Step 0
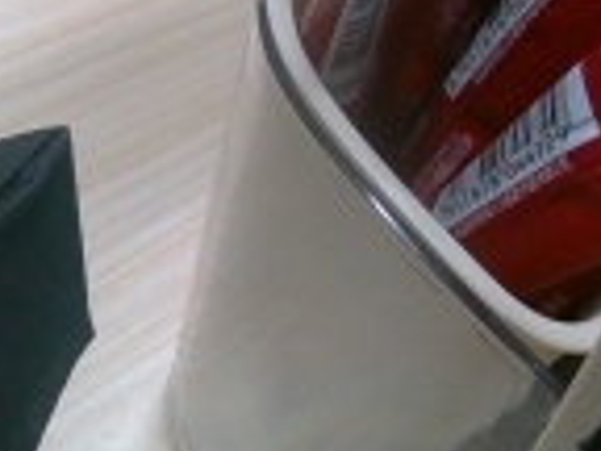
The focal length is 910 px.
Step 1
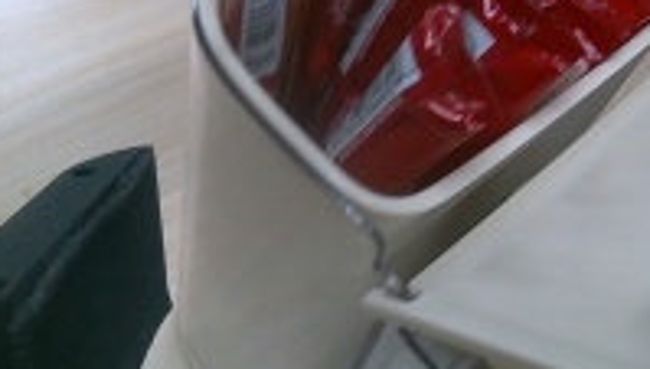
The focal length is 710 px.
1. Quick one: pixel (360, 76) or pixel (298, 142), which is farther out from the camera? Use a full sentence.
Comparing pixel (360, 76) and pixel (298, 142), the more distant object is pixel (360, 76).
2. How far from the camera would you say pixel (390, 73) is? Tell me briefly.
Measured from the camera, pixel (390, 73) is 13.6cm away.
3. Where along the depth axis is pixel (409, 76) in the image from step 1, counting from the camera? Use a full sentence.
Looking through the camera, pixel (409, 76) in the image from step 1 is about 13.1cm away.
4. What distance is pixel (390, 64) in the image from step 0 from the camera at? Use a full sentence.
The depth of pixel (390, 64) in the image from step 0 is 15.2cm.
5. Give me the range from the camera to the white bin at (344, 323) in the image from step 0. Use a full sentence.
The white bin at (344, 323) in the image from step 0 sits 13.3cm from the camera.
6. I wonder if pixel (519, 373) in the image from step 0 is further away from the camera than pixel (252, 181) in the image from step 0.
no
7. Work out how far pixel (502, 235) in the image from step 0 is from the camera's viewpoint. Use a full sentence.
The distance from the camera to pixel (502, 235) in the image from step 0 is 12.5cm.
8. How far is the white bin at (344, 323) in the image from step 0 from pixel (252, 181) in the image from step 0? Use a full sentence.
The real-world distance between the white bin at (344, 323) in the image from step 0 and pixel (252, 181) in the image from step 0 is approximately 2.5cm.
